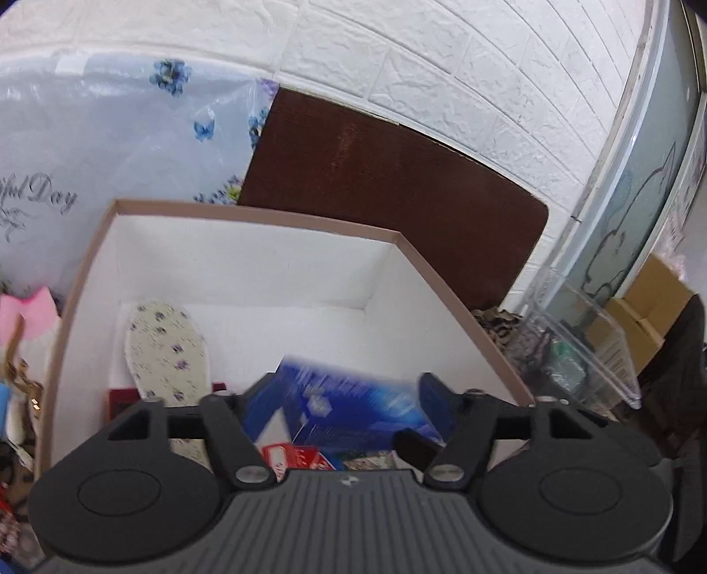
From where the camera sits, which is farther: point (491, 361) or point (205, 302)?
point (205, 302)

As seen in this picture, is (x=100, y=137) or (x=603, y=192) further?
(x=603, y=192)

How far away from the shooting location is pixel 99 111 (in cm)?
16.7

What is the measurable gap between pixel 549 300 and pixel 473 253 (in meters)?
0.33

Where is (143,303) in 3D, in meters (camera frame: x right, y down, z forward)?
(-0.191, 0.003, 0.263)

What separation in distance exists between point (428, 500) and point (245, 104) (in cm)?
27.6

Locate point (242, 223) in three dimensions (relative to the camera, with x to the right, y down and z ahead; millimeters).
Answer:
(-96, -69, 280)

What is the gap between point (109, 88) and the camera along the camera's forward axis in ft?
0.52

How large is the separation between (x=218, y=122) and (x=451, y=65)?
26.7 cm

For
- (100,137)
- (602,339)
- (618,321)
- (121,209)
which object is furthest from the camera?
(618,321)

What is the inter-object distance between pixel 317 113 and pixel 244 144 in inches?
2.67

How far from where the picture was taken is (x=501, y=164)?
1.394ft

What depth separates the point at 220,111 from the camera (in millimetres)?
216

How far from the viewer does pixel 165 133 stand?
0.21 metres

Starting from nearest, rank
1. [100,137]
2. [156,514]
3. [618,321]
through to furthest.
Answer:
1. [156,514]
2. [100,137]
3. [618,321]

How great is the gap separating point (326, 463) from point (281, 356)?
0.12 m

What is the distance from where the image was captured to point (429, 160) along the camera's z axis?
0.33 meters

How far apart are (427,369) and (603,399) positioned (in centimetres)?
28.8

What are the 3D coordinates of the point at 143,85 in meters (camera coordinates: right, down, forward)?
(-0.156, -0.163, 0.173)

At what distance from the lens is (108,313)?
8.73 inches

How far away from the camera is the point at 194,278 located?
11.64 inches

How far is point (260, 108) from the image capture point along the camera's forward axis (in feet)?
0.75

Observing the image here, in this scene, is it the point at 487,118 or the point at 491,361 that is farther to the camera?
the point at 487,118
